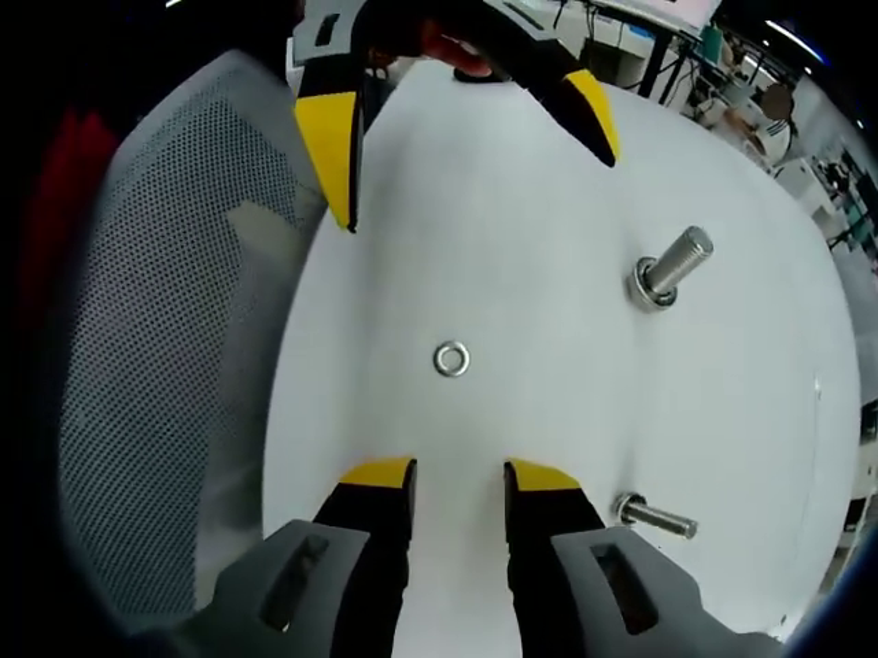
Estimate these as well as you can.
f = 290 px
Does a 0.03 meters opening suffice to grasp the small washer across its width?
yes
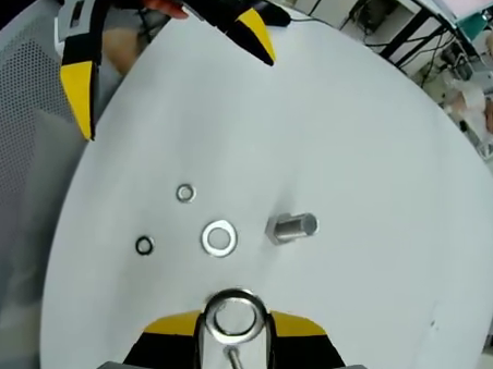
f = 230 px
Does a 0.066 meters opening suffice to grasp the washer at <219, 224> across its width?
yes
